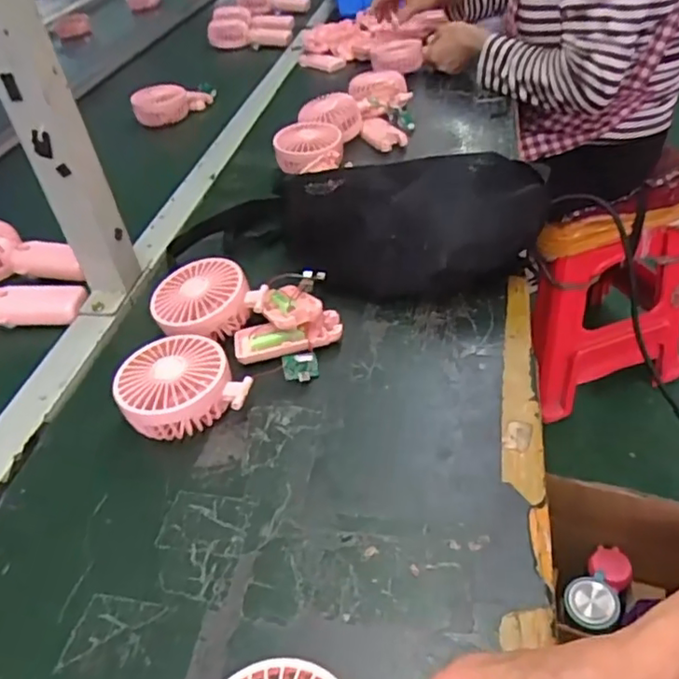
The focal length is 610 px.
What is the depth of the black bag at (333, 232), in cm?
60.8
